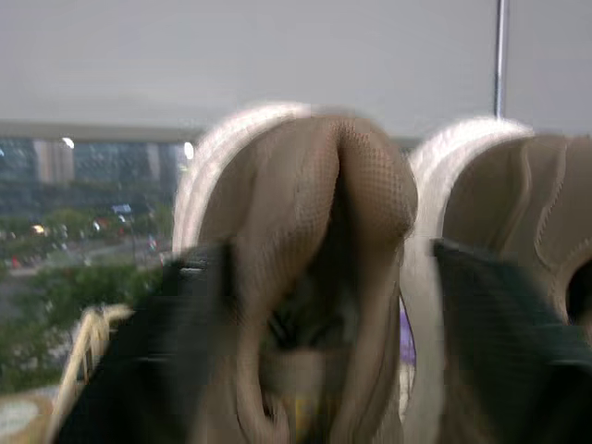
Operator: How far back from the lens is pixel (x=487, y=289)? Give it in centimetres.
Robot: 7.4 cm.
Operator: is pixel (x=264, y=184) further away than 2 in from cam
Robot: Yes.
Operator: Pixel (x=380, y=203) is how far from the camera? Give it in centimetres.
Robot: 8.1 cm.
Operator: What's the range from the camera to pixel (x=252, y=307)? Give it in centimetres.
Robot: 9.3 cm.
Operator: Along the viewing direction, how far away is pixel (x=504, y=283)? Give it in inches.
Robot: 2.9 in.
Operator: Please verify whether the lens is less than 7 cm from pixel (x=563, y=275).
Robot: No.
